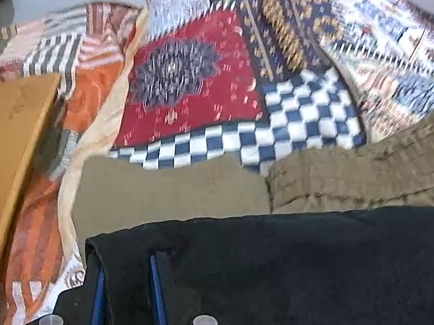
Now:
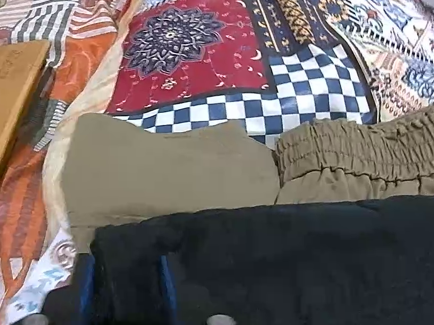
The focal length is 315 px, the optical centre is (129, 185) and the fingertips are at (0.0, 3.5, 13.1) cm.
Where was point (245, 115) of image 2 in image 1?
[240, 145]
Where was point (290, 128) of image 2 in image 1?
[282, 156]
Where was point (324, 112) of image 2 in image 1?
[315, 137]
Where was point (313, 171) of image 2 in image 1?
[300, 197]
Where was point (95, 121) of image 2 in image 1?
[101, 162]
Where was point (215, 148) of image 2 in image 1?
[212, 180]
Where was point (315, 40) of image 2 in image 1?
[307, 65]
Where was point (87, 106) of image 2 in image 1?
[97, 137]
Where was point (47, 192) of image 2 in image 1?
[61, 222]
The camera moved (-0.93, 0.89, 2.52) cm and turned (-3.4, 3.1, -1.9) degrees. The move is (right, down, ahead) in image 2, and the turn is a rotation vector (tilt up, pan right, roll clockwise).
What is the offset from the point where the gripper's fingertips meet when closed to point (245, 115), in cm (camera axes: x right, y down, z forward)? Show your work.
In image 1: (240, 145)
Lens distortion: too large to triangulate
Depth ≈ 22.8 cm
Right of the camera ≈ 8.9 cm
Down from the camera ≈ -5.4 cm
From the fingertips = (right, down, depth) − fingertips = (8.9, -5.4, 22.8) − (0.0, 3.5, 13.1) = (8.9, -8.9, 9.7) cm
Would the fingertips close on that exact spot? no
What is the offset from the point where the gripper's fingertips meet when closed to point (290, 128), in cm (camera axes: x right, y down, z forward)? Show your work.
In image 1: (282, 156)
Lens distortion: too large to triangulate
Depth ≈ 21.2 cm
Right of the camera ≈ 12.1 cm
Down from the camera ≈ -4.3 cm
From the fingertips = (right, down, depth) − fingertips = (12.1, -4.3, 21.2) − (0.0, 3.5, 13.1) = (12.1, -7.8, 8.1) cm
Would the fingertips close on that exact spot? no
